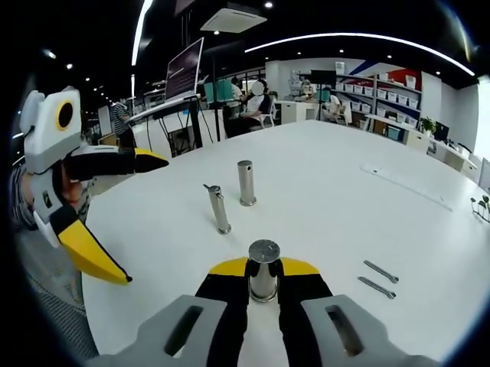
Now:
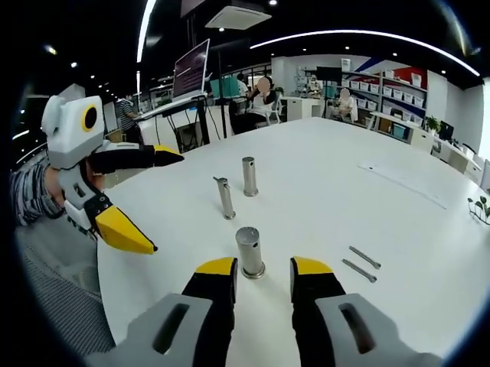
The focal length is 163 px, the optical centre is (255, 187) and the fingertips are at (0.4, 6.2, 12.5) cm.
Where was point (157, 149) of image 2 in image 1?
[138, 152]
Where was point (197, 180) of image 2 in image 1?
[187, 188]
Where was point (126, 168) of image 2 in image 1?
[104, 174]
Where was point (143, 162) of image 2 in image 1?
[123, 167]
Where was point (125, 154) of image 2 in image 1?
[103, 158]
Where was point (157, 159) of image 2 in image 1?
[139, 164]
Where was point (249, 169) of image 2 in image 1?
[246, 174]
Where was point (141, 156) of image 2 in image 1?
[120, 160]
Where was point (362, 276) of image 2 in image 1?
[379, 293]
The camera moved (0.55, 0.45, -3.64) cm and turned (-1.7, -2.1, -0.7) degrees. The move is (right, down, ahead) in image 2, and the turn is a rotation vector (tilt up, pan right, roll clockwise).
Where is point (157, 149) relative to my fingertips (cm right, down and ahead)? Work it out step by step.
Match in image 1: (138, 152)
Lens distortion: too large to triangulate
Depth by eye ≈ 18.3 cm
Right of the camera ≈ -13.1 cm
Down from the camera ≈ -5.0 cm
Offset = (right, down, depth) - fingertips = (-13.1, -5.0, 18.3) - (0.4, 6.2, 12.5) = (-13.5, -11.2, 5.8) cm
Between the fingers? no
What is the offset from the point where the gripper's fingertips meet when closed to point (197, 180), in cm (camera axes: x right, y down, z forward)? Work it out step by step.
Match in image 1: (187, 188)
Lens distortion: small
Corrected for the turn = (187, 188) rotated by (1.7, 2.1, 0.7) degrees = (194, 182)
Parallax in x = 194 - 197 = -3 px, too small to triangulate
Depth by eye ≈ 33.4 cm
Right of the camera ≈ -12.7 cm
Down from the camera ≈ -1.4 cm
Offset = (right, down, depth) - fingertips = (-12.7, -1.4, 33.4) - (0.4, 6.2, 12.5) = (-13.1, -7.6, 20.9) cm
Between the fingers? no
